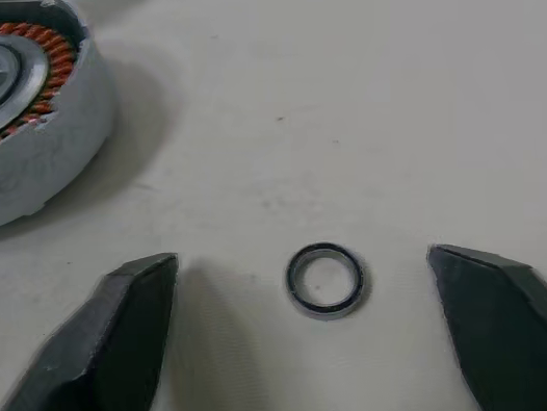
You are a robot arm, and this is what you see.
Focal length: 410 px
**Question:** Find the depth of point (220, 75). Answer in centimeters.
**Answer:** 16.5

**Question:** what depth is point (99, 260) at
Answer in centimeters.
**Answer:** 11.9

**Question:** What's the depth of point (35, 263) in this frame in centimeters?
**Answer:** 11.8

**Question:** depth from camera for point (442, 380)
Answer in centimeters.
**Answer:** 9.4

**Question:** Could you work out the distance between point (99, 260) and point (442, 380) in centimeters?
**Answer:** 9.7

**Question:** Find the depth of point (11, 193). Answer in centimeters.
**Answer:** 11.4

